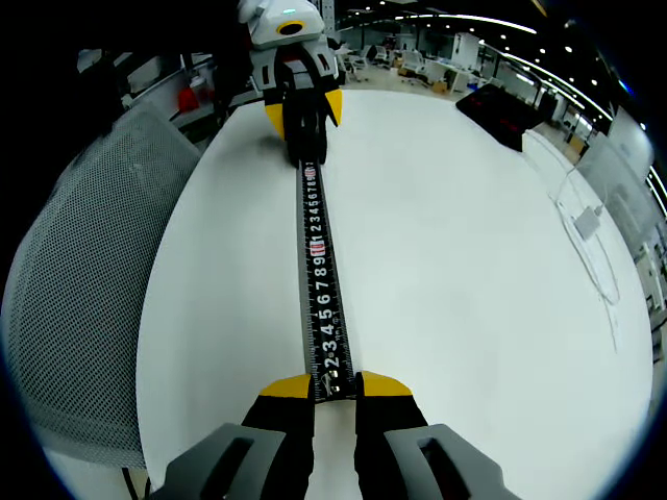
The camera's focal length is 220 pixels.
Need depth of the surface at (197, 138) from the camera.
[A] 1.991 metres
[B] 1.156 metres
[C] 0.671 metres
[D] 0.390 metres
B
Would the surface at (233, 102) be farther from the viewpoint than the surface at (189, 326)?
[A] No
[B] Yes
B
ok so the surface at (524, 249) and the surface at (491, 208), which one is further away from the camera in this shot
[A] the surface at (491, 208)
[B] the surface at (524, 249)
A
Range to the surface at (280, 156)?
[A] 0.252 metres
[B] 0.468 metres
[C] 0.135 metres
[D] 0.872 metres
A
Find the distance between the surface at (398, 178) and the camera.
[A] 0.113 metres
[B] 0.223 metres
B
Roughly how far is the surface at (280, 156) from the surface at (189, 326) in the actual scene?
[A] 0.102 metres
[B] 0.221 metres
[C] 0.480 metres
B
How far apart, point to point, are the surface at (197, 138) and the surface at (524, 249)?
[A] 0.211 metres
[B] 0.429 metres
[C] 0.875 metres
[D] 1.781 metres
D
